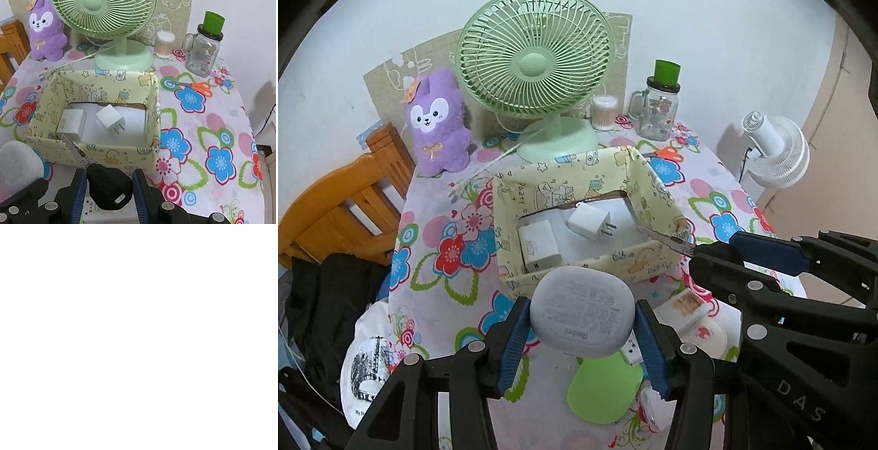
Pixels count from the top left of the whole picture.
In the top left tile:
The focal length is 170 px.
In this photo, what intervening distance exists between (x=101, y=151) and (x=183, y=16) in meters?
0.478

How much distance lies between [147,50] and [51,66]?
0.296m

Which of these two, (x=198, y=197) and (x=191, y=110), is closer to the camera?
(x=198, y=197)

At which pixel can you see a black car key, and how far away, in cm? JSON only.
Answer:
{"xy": [109, 186], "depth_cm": 10.7}

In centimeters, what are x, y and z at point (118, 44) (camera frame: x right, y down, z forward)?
(-4.7, -18.6, 43.6)

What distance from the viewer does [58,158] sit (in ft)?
0.808

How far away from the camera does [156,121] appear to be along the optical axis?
0.786 ft

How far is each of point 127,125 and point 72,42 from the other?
1.317 feet

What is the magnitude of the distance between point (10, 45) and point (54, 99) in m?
0.426

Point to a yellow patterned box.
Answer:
(149,97)

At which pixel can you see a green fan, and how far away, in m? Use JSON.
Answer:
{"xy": [104, 2], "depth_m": 0.251}

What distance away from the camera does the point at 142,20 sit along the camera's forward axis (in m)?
0.300

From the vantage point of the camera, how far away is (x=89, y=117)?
1.117 ft

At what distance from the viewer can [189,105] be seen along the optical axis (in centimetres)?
39.6

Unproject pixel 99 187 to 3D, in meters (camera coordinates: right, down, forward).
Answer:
(-0.026, 0.052, 0.106)

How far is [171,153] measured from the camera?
0.317 m

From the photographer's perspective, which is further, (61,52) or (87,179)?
(61,52)

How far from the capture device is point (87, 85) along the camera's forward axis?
313 millimetres

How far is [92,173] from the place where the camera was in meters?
0.112

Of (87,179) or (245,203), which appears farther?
(245,203)
